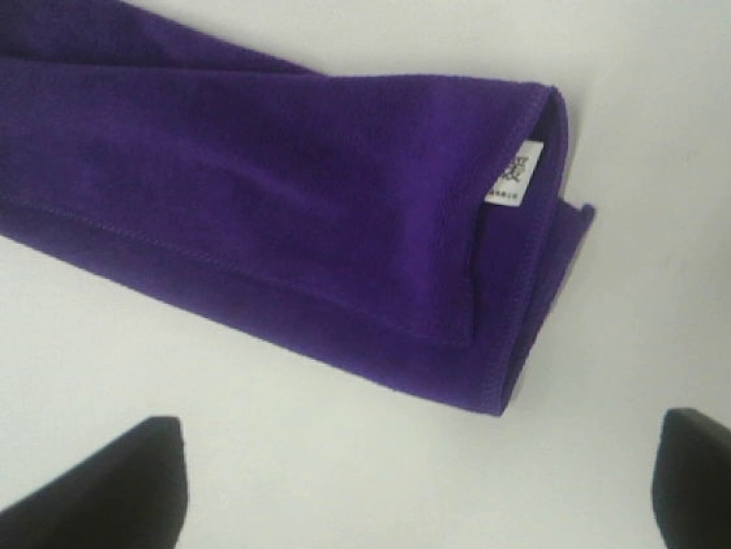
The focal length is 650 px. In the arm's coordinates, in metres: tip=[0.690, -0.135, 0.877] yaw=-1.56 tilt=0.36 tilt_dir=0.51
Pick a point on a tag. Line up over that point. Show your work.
Tag: at (508, 192)
Spot straight below the gripper: (467, 361)
Gap right in the picture ≈ 0.014 m
Gap up in the picture ≈ 0.061 m
Picture right, in the arm's axes = (cos(yaw), sin(yaw)) = (cos(-1.56), sin(-1.56)) = (0.011, -1.000)
Picture up, in the arm's axes = (-sin(yaw), cos(yaw)) = (1.000, 0.011)
Move = gap right * picture right + gap up * picture up = 0.014 * (0.011, -1.000) + 0.061 * (1.000, 0.011) = (0.061, -0.013) m
Target = tip + move = (0.690, -0.135) + (0.061, -0.013) = (0.751, -0.148) m
Distance to move = sqrt(0.061^2 + (-0.013)^2) = 0.062 m
Lined up before moving (within 0.02 m)? 0.062 >= 0.02, so no
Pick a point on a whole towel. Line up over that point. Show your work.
Whole towel: at (302, 207)
Spot straight below the gripper: (467, 361)
Gap right in the picture ≈ -0.060 m
Gap up in the picture ≈ 0.056 m
Picture right, in the arm's axes = (cos(yaw), sin(yaw)) = (cos(-1.56), sin(-1.56)) = (0.011, -1.000)
Picture up, in the arm's axes = (-sin(yaw), cos(yaw)) = (1.000, 0.011)
Move = gap right * picture right + gap up * picture up = -0.060 * (0.011, -1.000) + 0.056 * (1.000, 0.011) = (0.055, 0.061) m
Target = tip + move = (0.690, -0.135) + (0.055, 0.061) = (0.745, -0.074) m
Distance to move = sqrt(0.055^2 + 0.061^2) = 0.082 m
Lined up before moving (within 0.02 m)? 0.082 >= 0.02, so no
